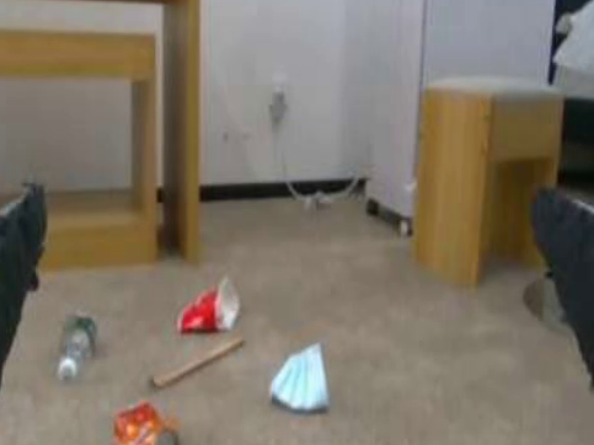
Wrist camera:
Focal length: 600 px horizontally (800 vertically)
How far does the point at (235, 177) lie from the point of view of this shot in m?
~2.29 m
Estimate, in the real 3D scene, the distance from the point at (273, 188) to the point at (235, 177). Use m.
~0.16 m
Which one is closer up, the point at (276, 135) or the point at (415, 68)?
the point at (415, 68)
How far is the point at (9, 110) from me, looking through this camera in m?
~1.91 m
